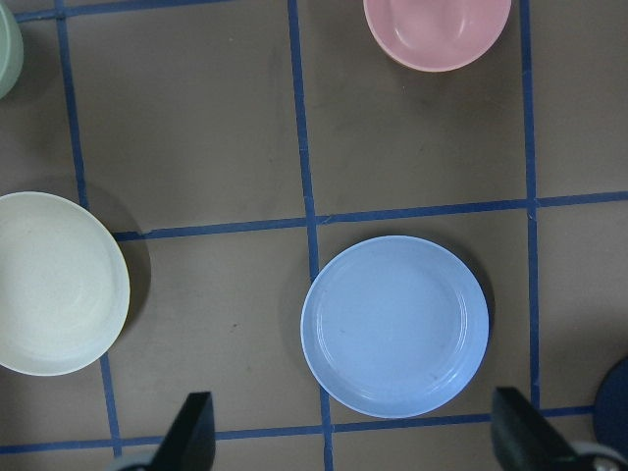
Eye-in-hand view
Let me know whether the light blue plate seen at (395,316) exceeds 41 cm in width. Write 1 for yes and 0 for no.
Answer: 0
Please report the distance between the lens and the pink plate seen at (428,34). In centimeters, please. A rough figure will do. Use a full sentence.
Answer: Seen from the camera, the pink plate seen at (428,34) lies at a depth of 46 cm.
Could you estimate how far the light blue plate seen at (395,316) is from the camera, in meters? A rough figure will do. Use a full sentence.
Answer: The estimated depth of the light blue plate seen at (395,316) from the camera is 0.50 m.
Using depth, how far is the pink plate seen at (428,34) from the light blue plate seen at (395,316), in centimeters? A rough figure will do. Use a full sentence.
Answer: The light blue plate seen at (395,316) lies at a distance from the pink plate seen at (428,34) of about 29 cm.
